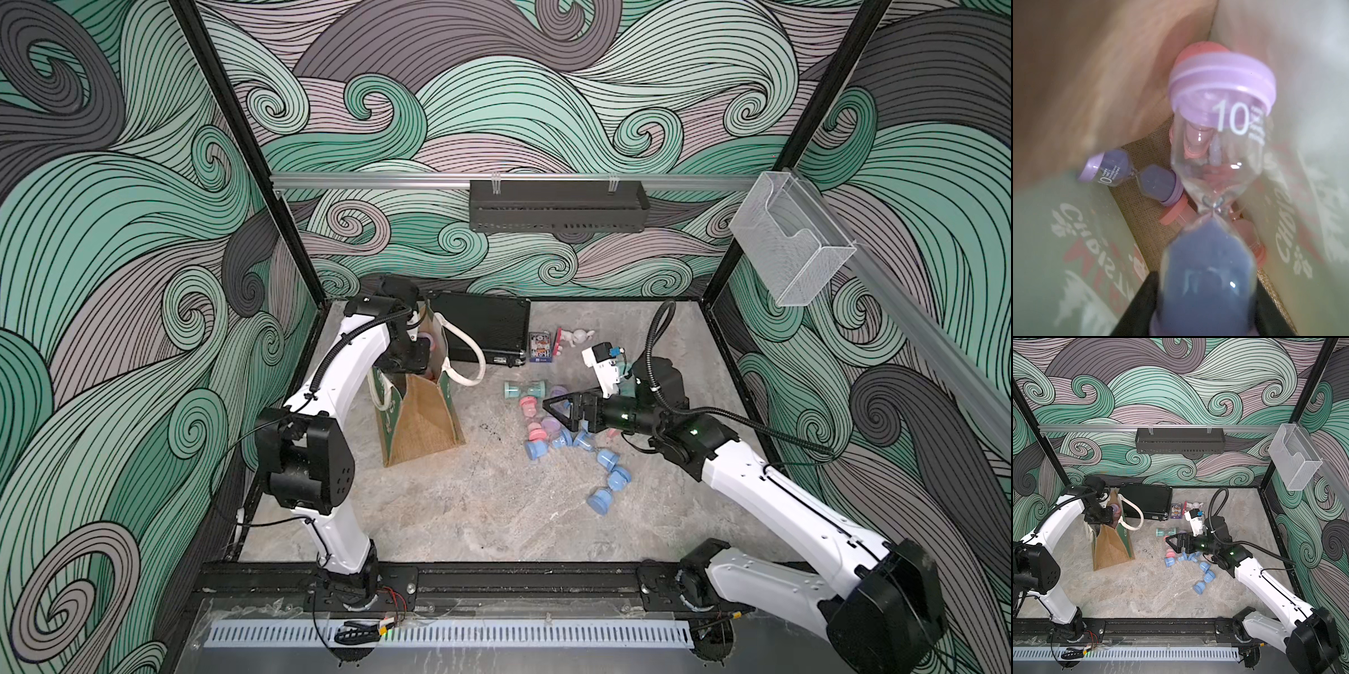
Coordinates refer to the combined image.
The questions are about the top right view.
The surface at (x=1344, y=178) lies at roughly 0.07 m from the camera.
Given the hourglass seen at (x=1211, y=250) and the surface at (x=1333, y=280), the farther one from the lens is the surface at (x=1333, y=280).
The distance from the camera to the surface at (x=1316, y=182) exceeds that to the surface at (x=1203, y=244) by 0.02 m.
